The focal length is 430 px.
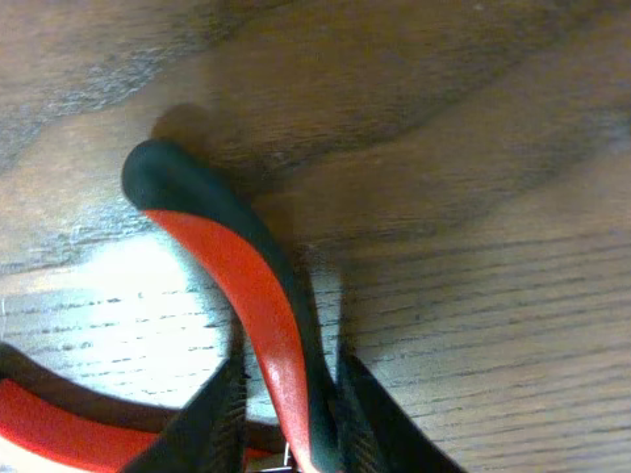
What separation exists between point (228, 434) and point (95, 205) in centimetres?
4.9

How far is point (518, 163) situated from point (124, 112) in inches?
2.84

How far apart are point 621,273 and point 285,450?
0.271ft

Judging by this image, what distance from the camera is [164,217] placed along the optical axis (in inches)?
2.92

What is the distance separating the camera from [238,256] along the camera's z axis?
0.076 m

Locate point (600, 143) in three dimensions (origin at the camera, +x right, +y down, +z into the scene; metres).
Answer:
(0.051, -0.017, 0.080)

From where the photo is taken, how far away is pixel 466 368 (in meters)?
0.098

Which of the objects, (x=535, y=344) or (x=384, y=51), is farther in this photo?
(x=535, y=344)

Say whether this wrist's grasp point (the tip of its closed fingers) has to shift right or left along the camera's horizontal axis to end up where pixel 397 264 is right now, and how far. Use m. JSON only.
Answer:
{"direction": "right", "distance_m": 0.023}

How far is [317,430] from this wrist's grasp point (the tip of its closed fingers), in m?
0.011

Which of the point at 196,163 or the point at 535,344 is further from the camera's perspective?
the point at 535,344

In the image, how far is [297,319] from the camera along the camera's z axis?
0.082 m

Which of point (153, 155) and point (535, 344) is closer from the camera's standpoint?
point (153, 155)

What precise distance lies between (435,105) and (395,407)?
0.172 feet

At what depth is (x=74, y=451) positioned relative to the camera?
89 millimetres

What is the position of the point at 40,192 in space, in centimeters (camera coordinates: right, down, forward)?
(-5.3, -0.8, 7.8)

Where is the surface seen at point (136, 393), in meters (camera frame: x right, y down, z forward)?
(-0.042, 0.037, 0.097)

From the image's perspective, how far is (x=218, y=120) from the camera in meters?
0.075

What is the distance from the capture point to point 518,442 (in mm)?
107

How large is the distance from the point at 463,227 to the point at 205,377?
0.064 metres

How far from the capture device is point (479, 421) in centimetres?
10.4

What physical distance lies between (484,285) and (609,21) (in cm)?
5.0

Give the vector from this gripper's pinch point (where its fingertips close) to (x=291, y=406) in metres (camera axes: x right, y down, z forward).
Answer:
(0.001, -0.001, -0.010)

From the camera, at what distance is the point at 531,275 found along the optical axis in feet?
0.293
